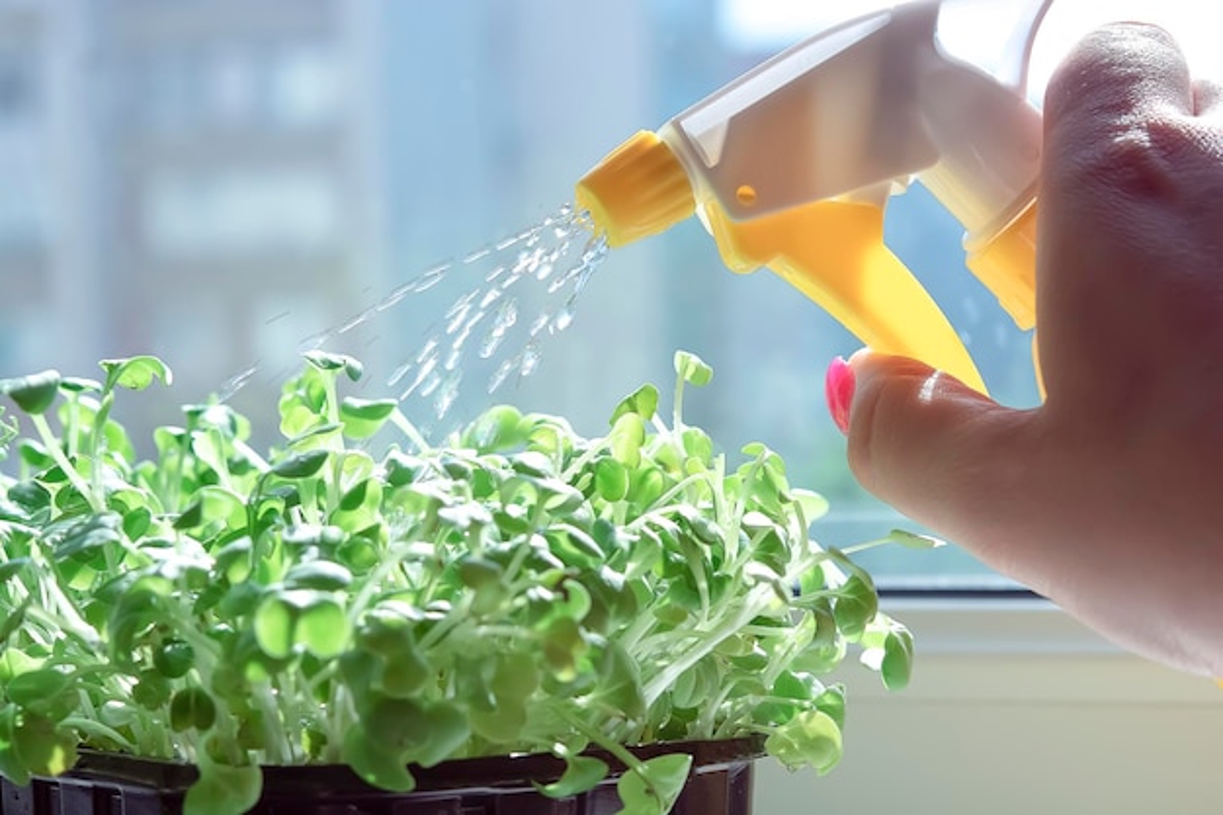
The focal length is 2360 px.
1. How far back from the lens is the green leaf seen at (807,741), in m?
The depth is 0.400 metres.
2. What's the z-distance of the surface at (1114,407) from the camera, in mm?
Somewhere near 368 millimetres.
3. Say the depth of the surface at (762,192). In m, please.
Close to 0.425 metres.
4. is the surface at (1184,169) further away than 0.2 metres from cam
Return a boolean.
True
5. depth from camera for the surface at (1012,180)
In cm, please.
42.3 centimetres.
